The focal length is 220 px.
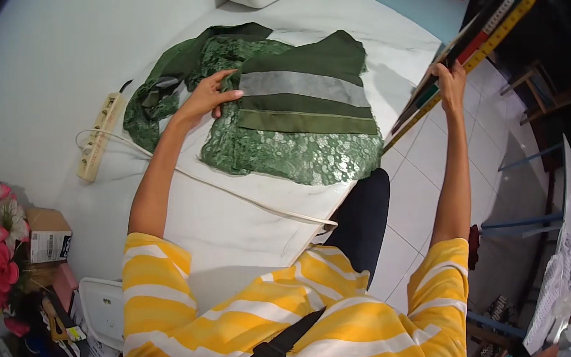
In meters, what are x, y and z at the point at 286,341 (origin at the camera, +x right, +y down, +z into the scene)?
(0.001, 0.176, 0.190)

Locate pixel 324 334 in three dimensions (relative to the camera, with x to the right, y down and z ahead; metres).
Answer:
(0.042, 0.164, 0.186)

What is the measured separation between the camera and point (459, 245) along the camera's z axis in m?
0.257

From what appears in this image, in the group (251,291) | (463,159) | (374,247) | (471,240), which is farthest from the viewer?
(471,240)

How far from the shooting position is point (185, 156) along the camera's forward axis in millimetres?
391

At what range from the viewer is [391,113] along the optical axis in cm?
40.1

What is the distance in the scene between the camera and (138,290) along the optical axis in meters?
0.213

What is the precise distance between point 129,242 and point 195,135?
23.5cm

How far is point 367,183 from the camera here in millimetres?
676

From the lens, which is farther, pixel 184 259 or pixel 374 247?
pixel 374 247

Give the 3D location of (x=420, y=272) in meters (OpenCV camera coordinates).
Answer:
(0.231, 0.158, 0.297)

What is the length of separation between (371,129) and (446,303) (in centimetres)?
32.6

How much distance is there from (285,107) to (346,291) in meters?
0.356

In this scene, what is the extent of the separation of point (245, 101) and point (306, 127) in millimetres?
128

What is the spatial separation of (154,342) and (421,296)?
347 millimetres

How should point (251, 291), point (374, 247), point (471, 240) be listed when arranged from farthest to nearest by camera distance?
point (471, 240) → point (374, 247) → point (251, 291)

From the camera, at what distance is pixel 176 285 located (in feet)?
0.840

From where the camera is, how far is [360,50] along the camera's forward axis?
410 millimetres

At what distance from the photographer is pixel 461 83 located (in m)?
0.271

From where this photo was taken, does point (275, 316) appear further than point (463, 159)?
No

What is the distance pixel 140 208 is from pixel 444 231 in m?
0.527

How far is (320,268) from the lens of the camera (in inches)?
15.81

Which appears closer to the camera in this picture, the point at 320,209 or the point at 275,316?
the point at 275,316
